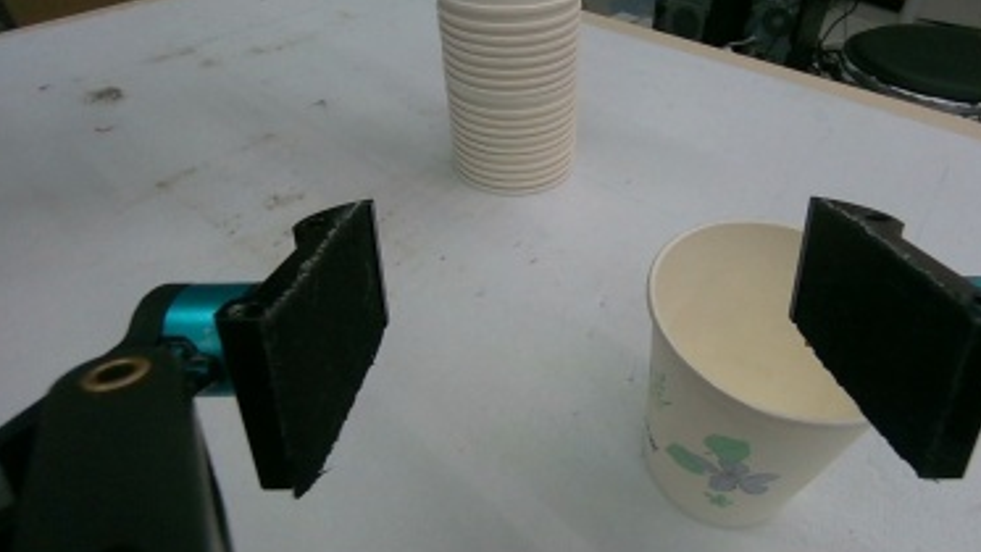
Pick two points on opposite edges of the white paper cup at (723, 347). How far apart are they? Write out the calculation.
Real size ≈ 8.6 cm
Endpoints: (684, 234), (779, 507)
Apparent size = √((779 − 684)² + (507 − 234)²) = 289 px
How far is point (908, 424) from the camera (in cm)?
7.8
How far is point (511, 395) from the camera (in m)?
0.224
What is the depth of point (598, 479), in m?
0.199
